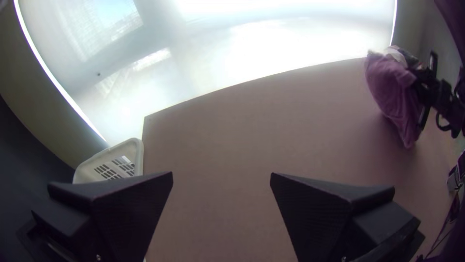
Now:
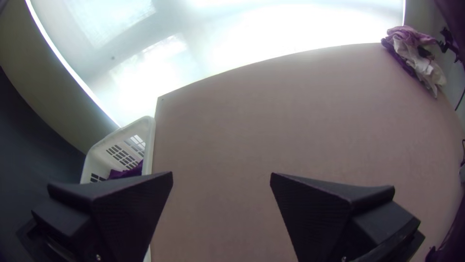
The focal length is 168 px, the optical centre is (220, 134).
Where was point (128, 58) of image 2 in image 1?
[115, 74]
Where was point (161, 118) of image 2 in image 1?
[149, 137]
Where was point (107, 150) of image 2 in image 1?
[95, 168]
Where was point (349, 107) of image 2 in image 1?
[341, 130]
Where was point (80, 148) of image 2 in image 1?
[70, 163]
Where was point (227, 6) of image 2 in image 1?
[218, 21]
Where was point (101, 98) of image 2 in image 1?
[88, 113]
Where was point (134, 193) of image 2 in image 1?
on the gripper
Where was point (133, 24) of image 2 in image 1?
[121, 38]
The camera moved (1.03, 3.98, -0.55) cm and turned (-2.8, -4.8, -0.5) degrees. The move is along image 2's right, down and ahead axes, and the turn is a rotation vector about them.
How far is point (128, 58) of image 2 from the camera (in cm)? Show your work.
In image 1: (115, 74)
Lens distortion: too large to triangulate
Depth: about 54.0 cm
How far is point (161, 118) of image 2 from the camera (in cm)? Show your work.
In image 1: (149, 137)
Lens distortion: too large to triangulate
Depth: about 47.5 cm
